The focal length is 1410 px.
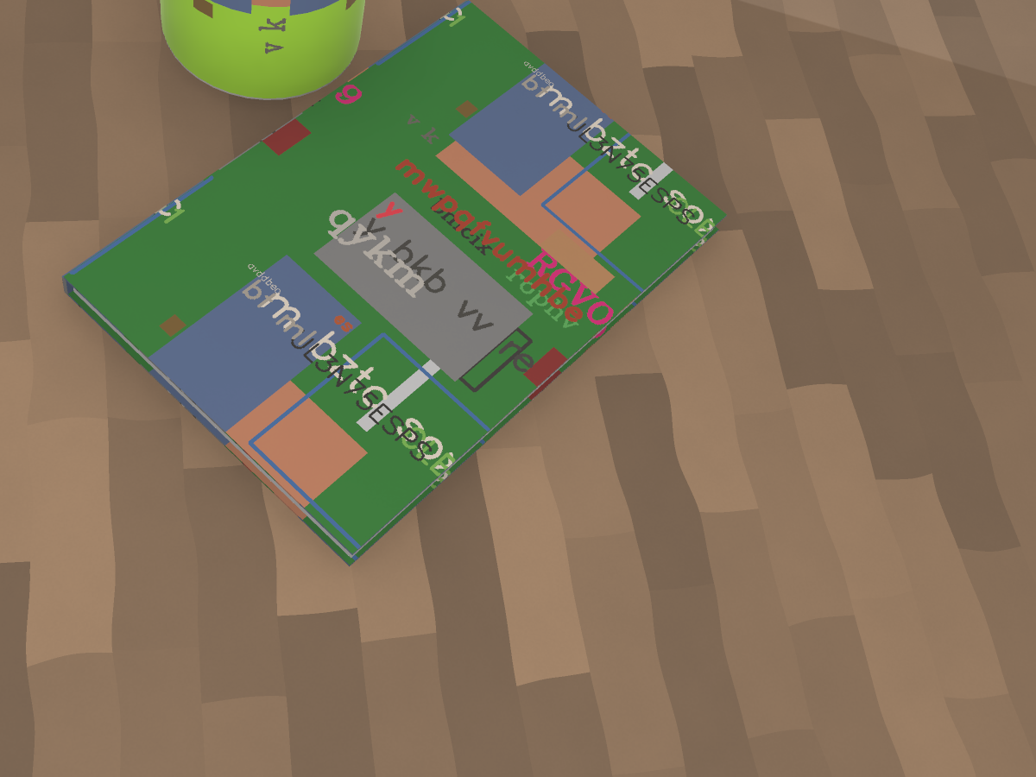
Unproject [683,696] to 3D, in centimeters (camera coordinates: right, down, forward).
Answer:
(5.2, 9.6, 44.0)

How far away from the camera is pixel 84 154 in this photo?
0.493 m

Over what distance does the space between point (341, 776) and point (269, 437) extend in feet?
0.351

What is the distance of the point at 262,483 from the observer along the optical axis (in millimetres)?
447

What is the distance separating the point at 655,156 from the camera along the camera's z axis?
0.529 m

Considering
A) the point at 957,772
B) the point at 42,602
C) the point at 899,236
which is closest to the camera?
the point at 42,602

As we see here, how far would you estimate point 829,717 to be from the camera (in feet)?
1.464

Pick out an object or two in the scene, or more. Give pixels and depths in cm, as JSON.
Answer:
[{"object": "book", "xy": [395, 272], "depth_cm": 48.2}]

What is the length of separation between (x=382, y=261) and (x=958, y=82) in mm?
272

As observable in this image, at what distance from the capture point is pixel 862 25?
0.600 m

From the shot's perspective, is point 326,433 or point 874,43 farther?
point 874,43

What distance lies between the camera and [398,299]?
1.565ft

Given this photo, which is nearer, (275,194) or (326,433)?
(326,433)

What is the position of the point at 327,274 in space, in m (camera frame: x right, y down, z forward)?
(-0.065, -0.039, 0.476)

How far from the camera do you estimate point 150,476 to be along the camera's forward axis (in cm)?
44.1

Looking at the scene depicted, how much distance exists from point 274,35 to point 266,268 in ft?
0.271

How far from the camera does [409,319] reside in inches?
18.66

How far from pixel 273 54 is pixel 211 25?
0.075ft
